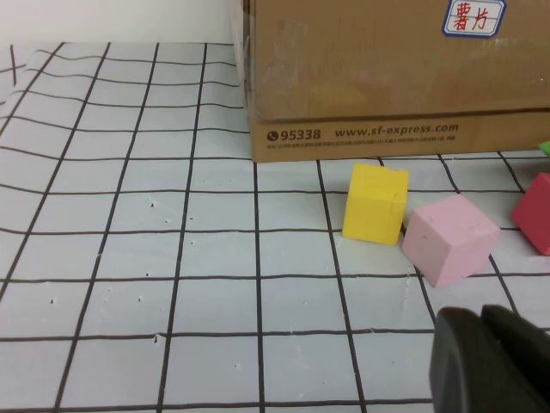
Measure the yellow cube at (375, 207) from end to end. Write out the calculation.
Real size ≈ 5.0 cm
Endpoints: (370, 241), (382, 166)
Size in the image = √((382 - 370)² + (241 - 166)²) = 76 px
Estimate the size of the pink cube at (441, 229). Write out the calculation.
Real size ≈ 5.4 cm
Endpoints: (421, 206), (478, 271)
Size in the image = √((478 - 421)² + (271 - 206)²) = 86 px
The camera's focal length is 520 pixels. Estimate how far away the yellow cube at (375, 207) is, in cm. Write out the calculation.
Distance from the camera = focal length · real size / size in the image = 520 · 5.0 / 76 = 34.2 cm
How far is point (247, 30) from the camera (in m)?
0.333
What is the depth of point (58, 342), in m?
0.276
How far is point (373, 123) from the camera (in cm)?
38.6
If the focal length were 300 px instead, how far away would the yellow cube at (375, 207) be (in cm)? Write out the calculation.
Distance from the camera = focal length · real size / size in the image = 300 · 5.0 / 76 = 19.7 cm
